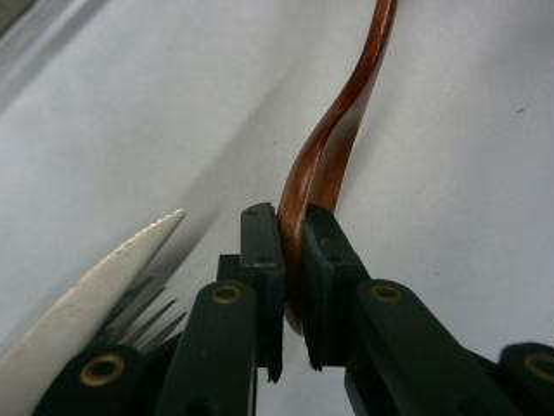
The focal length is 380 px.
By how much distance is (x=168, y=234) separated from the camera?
127mm

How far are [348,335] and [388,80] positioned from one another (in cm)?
13.1

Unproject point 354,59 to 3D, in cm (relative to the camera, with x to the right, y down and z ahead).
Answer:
(3.4, -6.6, 17.0)

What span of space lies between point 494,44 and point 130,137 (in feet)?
0.556

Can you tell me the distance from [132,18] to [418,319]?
0.555 feet

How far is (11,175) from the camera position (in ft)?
0.477

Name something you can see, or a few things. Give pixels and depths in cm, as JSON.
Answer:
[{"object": "wooden spoon", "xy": [336, 130], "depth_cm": 10.0}, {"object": "pale serrated knife", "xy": [94, 293], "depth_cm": 12.2}]

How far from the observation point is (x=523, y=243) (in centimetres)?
16.1

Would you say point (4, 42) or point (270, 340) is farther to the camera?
point (4, 42)

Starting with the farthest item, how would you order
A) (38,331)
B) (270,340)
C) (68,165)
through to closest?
(68,165)
(38,331)
(270,340)

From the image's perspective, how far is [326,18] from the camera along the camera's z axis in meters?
0.173

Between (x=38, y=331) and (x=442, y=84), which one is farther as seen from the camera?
(x=442, y=84)

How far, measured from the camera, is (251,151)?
0.516 feet

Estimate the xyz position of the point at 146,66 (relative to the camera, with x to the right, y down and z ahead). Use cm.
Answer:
(-5.7, -6.2, 16.0)

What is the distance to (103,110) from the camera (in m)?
0.155

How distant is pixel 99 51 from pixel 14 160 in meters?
0.059

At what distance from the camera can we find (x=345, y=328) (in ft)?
0.243

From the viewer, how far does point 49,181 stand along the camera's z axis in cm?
14.7
